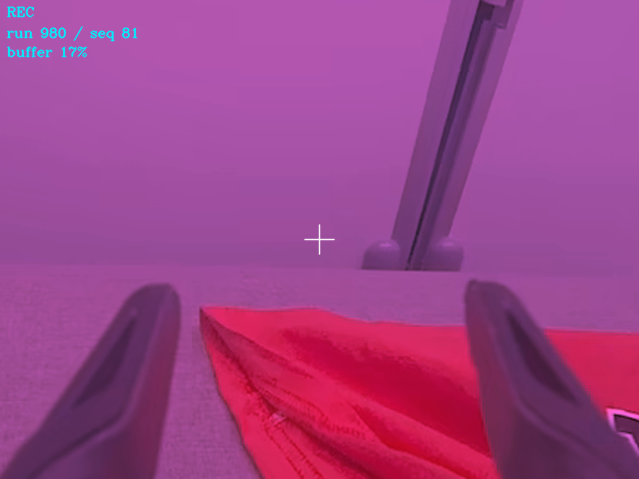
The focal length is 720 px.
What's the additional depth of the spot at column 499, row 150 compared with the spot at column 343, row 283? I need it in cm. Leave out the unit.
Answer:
32.0
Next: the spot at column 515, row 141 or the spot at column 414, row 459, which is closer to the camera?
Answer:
spot at column 414, row 459
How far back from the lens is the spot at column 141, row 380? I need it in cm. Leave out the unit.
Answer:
8.4
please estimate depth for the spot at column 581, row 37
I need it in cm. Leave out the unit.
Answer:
69.7
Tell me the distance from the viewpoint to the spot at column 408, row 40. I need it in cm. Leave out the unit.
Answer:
65.2
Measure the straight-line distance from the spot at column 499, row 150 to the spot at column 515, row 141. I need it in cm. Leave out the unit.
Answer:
1.9
